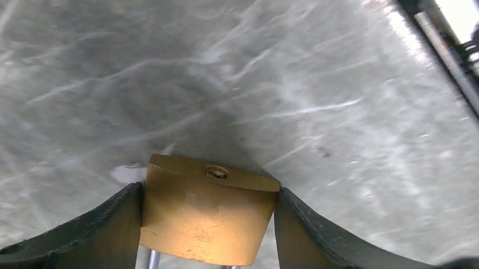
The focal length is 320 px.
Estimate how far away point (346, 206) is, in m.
0.156
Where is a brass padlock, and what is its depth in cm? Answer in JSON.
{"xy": [209, 201], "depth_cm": 13.2}
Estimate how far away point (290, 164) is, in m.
0.146
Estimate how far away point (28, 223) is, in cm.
16.4
